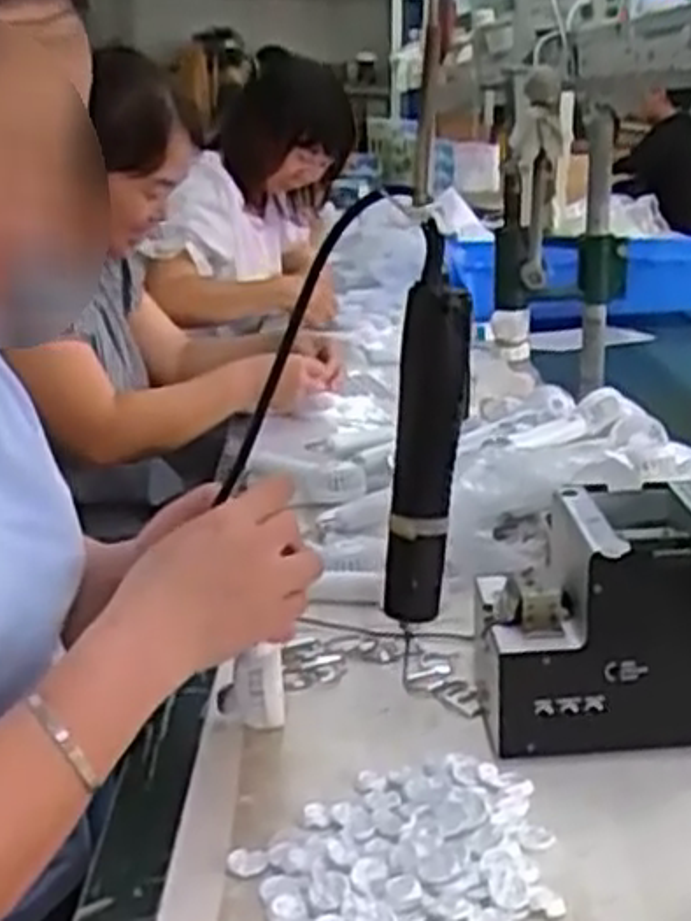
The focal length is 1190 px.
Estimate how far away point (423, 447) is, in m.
0.671
